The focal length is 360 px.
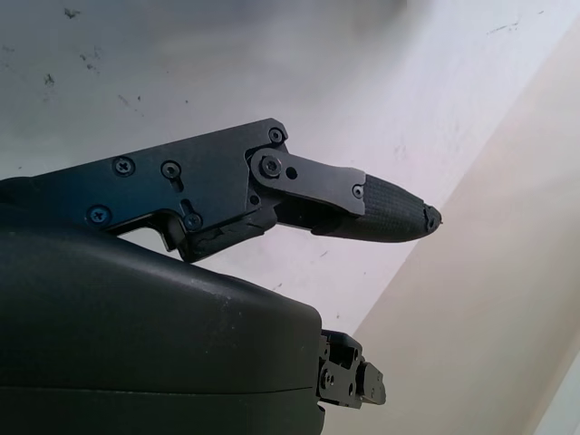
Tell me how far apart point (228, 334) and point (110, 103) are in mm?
167

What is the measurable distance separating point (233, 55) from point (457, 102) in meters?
0.338

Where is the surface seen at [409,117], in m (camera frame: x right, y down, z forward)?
(0.124, -0.112, 0.395)

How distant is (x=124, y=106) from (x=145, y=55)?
0.029 metres

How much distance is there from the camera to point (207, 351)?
0.064m

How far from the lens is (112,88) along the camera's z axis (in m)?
0.183

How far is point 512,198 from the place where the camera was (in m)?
0.542

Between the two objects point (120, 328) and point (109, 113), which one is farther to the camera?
point (109, 113)

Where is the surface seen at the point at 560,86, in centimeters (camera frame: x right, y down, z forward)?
(41.5, -20.8, 55.7)

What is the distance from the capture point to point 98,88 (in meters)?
0.179

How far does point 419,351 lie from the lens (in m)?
0.531

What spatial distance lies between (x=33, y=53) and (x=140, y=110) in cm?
5.1

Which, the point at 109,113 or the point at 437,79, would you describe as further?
the point at 437,79

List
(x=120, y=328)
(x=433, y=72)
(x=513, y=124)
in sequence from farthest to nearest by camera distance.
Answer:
1. (x=513, y=124)
2. (x=433, y=72)
3. (x=120, y=328)

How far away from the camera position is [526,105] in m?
0.559

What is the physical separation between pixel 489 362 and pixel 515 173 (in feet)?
0.951

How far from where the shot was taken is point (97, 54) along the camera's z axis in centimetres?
17.3

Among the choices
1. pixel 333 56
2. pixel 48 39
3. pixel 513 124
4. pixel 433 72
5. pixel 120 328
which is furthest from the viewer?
pixel 513 124

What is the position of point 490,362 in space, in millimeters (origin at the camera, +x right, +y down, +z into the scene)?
(288, 215, 526)

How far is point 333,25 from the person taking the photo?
275 millimetres

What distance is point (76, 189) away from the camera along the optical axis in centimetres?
6.7

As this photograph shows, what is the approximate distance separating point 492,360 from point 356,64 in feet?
1.550

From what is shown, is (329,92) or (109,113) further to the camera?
(329,92)
